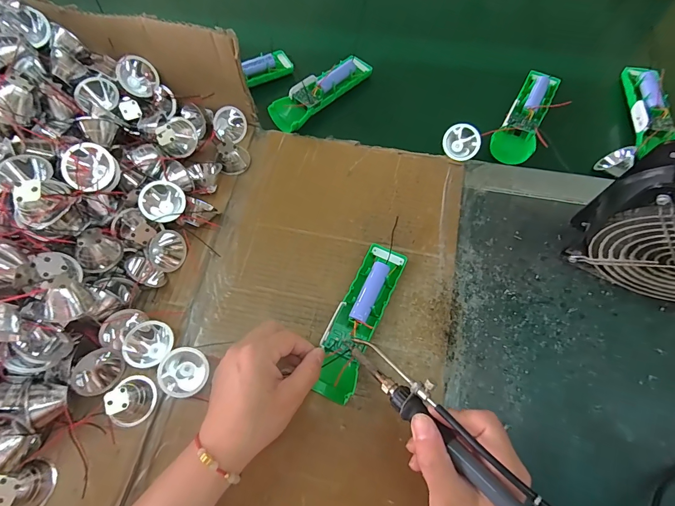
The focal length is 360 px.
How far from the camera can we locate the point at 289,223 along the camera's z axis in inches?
16.25

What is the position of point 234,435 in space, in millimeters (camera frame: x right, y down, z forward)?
(-72, 129, 251)

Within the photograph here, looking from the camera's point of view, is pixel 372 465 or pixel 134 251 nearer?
pixel 372 465

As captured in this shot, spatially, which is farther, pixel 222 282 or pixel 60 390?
pixel 222 282

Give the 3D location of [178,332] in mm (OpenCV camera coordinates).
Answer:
(-160, 80, 359)

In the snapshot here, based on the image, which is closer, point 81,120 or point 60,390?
point 60,390

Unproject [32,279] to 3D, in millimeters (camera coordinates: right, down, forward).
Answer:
(-244, 21, 285)

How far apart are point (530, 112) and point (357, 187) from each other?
0.732ft

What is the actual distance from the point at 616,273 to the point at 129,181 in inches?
19.45

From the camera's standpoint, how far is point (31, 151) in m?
0.324

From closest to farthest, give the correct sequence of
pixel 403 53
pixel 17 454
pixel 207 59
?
pixel 17 454 → pixel 207 59 → pixel 403 53

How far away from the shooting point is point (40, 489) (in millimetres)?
288

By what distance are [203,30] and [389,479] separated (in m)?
0.465

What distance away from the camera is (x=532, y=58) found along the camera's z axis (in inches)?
20.54

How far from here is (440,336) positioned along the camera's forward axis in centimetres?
36.1

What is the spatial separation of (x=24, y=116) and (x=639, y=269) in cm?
59.3

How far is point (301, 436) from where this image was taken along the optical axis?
327 millimetres

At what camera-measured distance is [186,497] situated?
0.775 ft

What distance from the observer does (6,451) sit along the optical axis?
27.8 centimetres

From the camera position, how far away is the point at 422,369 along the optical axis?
0.350 metres

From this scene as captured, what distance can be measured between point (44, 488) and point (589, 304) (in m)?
0.521

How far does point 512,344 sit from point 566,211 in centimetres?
16.6

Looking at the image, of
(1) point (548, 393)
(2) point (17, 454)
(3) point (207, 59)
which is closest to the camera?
(2) point (17, 454)
